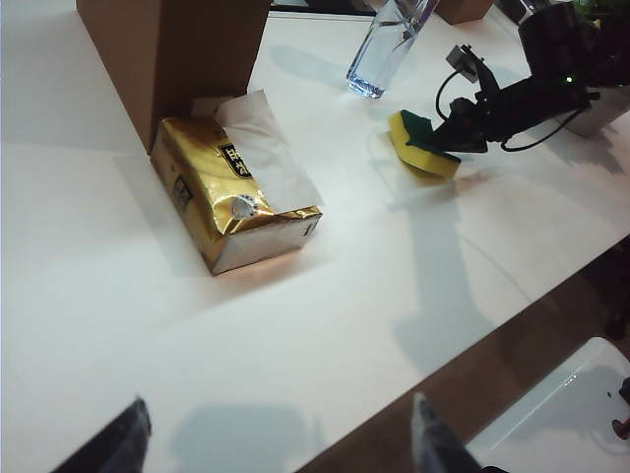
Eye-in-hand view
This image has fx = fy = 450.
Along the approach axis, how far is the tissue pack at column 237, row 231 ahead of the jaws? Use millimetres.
245 mm
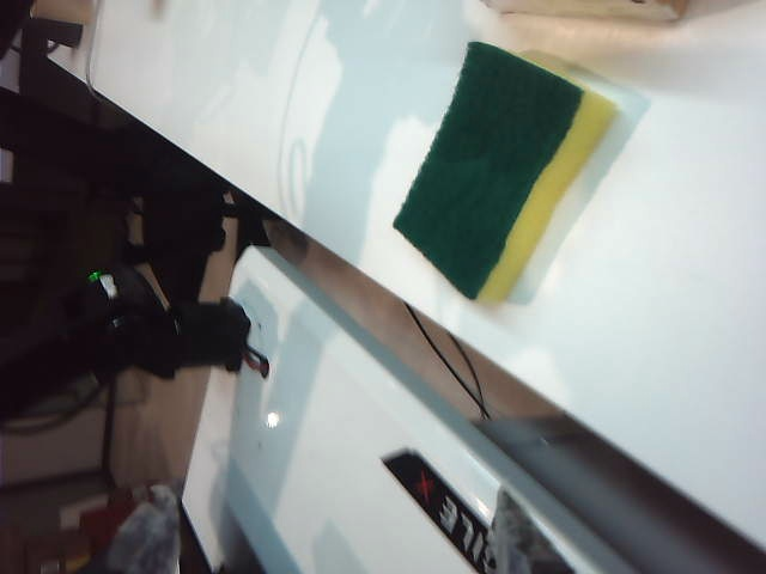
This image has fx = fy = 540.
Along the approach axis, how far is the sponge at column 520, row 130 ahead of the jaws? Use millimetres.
174 mm
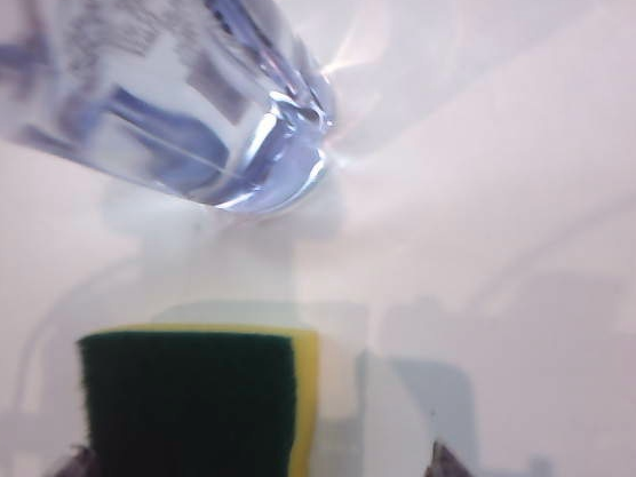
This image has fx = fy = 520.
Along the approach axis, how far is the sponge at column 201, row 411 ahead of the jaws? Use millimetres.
40 mm
